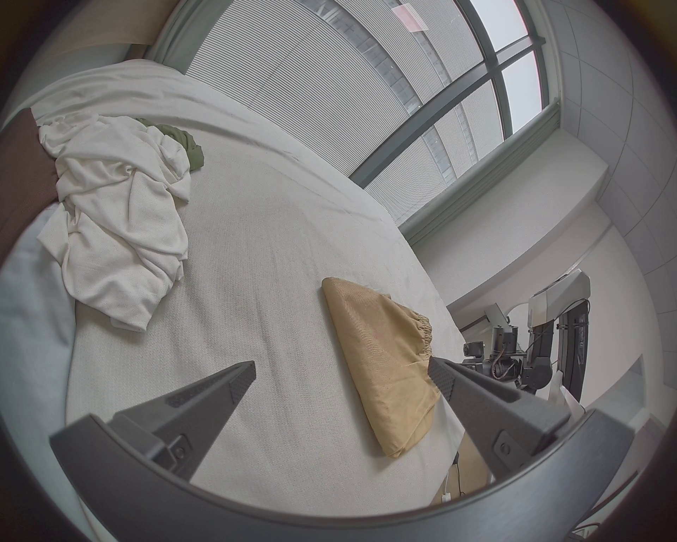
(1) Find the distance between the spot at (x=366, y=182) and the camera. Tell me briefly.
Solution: Somewhere near 129.6 centimetres.
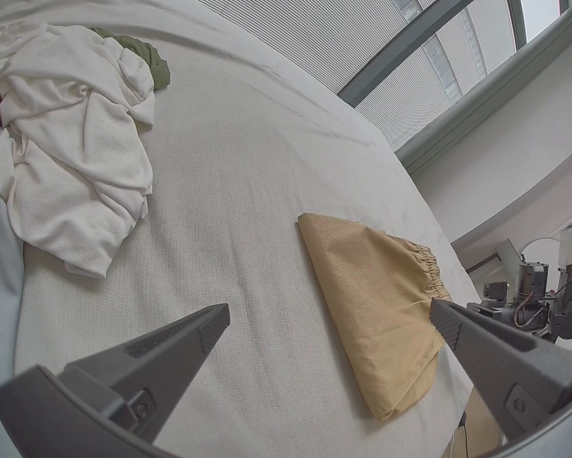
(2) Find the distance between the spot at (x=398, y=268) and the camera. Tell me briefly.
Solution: Somewhere near 30.4 centimetres.
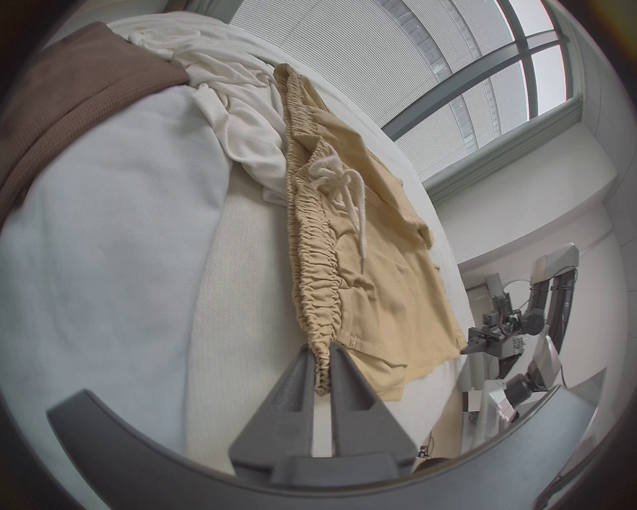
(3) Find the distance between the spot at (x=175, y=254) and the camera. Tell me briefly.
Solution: Somewhere near 7.3 centimetres.
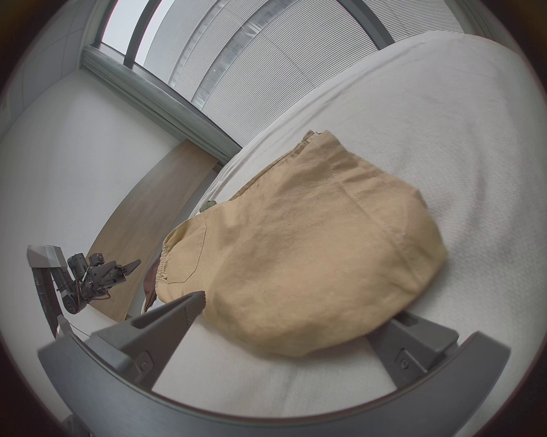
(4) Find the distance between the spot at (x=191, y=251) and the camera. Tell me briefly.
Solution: Somewhere near 25.7 centimetres.
